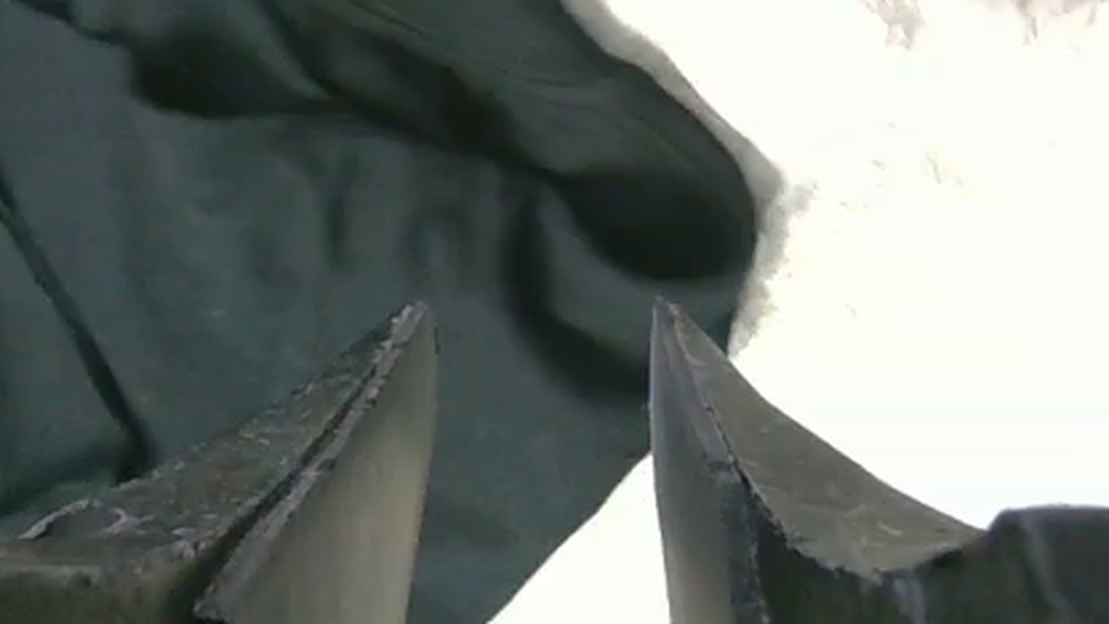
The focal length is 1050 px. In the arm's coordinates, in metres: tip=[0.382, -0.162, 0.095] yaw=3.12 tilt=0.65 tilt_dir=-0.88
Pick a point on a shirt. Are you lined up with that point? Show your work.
Shirt: pixel (238, 180)
Spot straight below the gripper: (728, 156)
Gap right in the image ≈ -0.108 m
Gap up in the image ≈ -0.014 m
Image right, in the arm's axes = (cos(yaw), sin(yaw)) = (cos(3.12), sin(3.12)) = (-1.000, 0.022)
Image up, in the arm's axes = (-sin(yaw), cos(yaw)) = (-0.022, -1.000)
Move = gap right × image right + gap up × image up = -0.108 × (-1.000, 0.022) + (-0.014) × (-0.022, -1.000) = (0.108, 0.012) m
Target = tip + move = (0.382, -0.162) + (0.108, 0.012) = (0.490, -0.150) m
Distance to move = √(0.108² + 0.012²) = 0.109 m
Lined up (within 0.02 m)? 0.109 ≥ 0.02, so no
